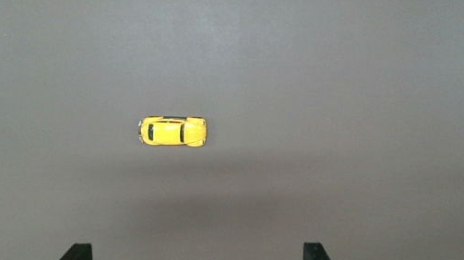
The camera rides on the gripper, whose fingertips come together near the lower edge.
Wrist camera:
<question>how far forward must the claw go to be level with the yellow beetle car at (158, 130)
A. 0.282 m
B. 0.405 m</question>
<answer>B</answer>
<question>Distance and direction, both horizontal and vertical, from the gripper's aim to the yellow beetle car at (158, 130)?
A. right: 0.091 m, up: 0.003 m
B. left: 0.091 m, up: 0.003 m</question>
<answer>B</answer>
